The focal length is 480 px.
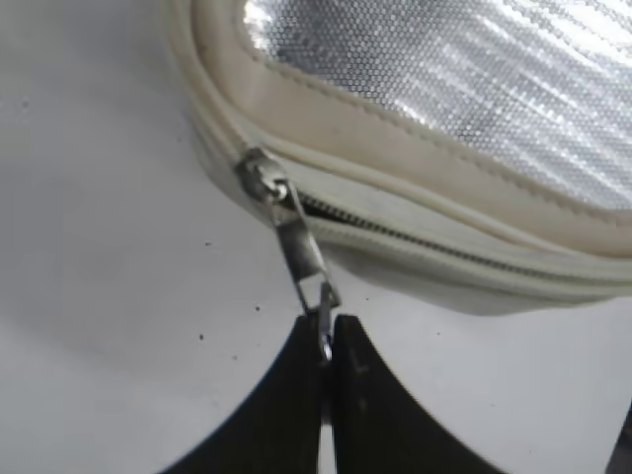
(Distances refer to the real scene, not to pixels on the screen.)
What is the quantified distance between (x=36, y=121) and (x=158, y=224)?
0.072m

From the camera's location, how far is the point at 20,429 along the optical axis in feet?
0.704

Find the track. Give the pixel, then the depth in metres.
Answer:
(434, 247), 0.097 metres

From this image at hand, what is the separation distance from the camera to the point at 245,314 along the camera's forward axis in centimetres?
22.8

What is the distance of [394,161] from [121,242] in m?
0.167

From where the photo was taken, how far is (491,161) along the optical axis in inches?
3.86

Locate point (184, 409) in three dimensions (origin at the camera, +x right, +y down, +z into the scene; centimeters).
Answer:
(-6.0, 8.6, 22.2)

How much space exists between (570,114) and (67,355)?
21.7cm

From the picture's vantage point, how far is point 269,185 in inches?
3.58

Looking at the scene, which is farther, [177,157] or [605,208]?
[177,157]

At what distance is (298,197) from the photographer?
3.71 inches

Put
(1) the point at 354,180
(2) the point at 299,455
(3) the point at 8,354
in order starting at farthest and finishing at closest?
1. (3) the point at 8,354
2. (1) the point at 354,180
3. (2) the point at 299,455

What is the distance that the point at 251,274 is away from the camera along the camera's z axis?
22.9cm

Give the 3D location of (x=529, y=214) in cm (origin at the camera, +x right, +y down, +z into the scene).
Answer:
(4.3, -0.1, 9.7)

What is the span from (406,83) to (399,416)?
0.063 metres

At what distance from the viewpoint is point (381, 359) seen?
0.095 meters

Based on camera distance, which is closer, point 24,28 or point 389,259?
point 389,259

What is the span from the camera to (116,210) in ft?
0.739
